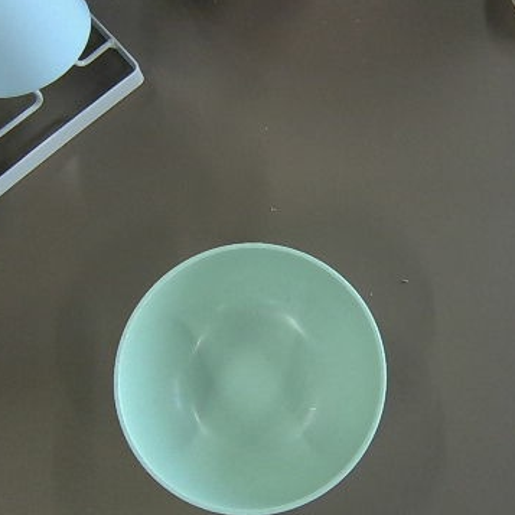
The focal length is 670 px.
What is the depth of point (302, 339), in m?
0.388
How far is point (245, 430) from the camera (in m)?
0.380
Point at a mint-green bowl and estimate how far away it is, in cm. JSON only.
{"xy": [251, 357], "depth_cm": 38.8}
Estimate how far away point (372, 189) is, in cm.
41.2
